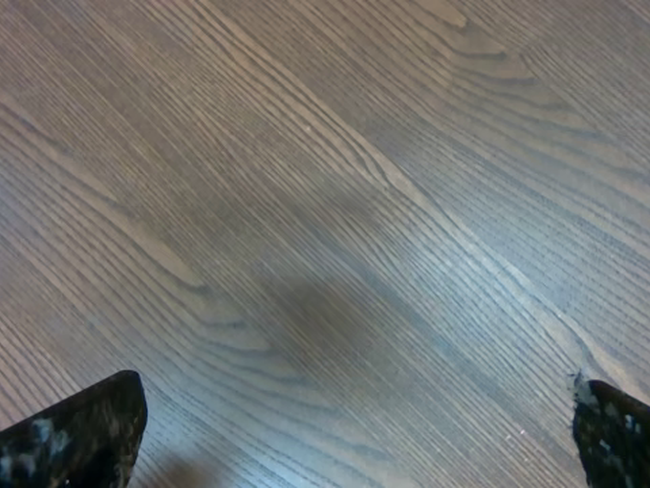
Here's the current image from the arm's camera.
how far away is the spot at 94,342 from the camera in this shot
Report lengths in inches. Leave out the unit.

14

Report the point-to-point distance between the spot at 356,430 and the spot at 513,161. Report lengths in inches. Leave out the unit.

9

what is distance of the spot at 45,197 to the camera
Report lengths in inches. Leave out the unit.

14

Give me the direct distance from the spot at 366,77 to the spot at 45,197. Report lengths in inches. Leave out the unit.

10

